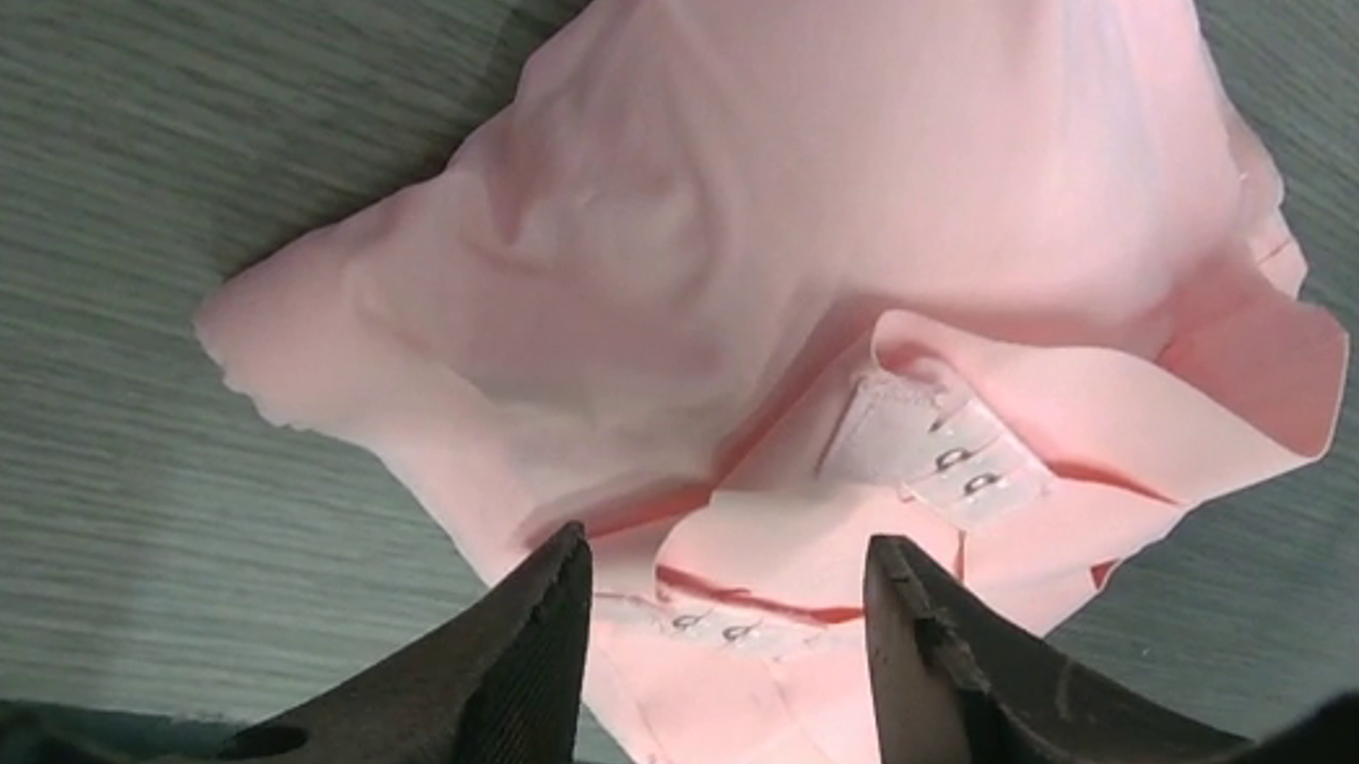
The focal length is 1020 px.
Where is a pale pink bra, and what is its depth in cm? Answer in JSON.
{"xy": [869, 227], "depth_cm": 13.9}
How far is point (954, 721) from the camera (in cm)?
8.2
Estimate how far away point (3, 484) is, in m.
0.15
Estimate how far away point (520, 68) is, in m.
0.15
